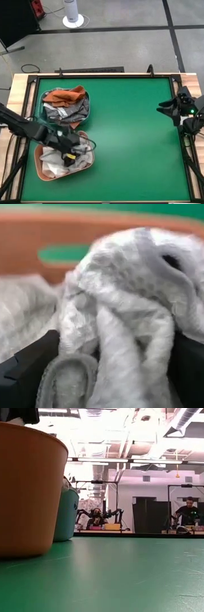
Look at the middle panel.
Q: What is the current distance between the fingertips and the pale checked towel at <121, 309>? I need it in centimeters. No need to be exact.
A: 3
